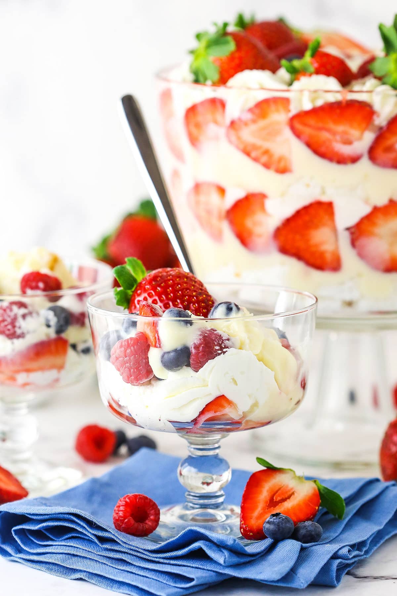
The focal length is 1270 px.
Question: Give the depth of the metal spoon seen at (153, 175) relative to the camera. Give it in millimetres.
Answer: About 691 mm

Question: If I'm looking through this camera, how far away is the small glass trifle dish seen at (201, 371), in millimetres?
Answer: About 545 mm

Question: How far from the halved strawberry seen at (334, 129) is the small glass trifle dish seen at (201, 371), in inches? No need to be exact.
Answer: About 6 in

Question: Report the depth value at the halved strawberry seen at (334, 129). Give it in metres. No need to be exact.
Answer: About 0.64 m

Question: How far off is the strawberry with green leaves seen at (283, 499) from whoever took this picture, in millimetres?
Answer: About 573 mm

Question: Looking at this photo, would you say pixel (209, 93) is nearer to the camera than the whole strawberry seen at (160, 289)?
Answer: No

